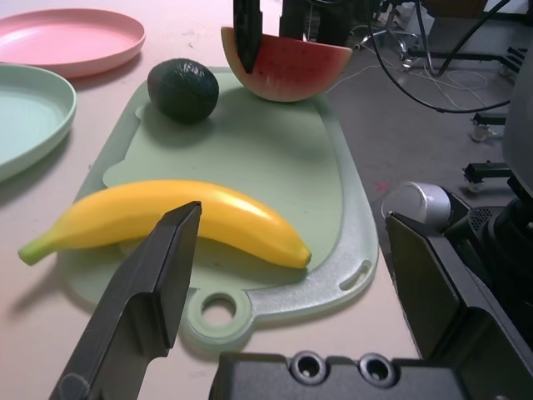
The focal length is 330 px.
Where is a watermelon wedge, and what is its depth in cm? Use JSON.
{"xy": [295, 70], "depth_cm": 30.9}
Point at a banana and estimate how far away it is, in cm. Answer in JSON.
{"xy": [121, 212], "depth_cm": 18.2}
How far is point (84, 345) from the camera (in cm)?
6.6
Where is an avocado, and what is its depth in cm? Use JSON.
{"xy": [181, 85], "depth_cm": 27.0}
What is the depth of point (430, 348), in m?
0.089
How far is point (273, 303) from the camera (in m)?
0.179
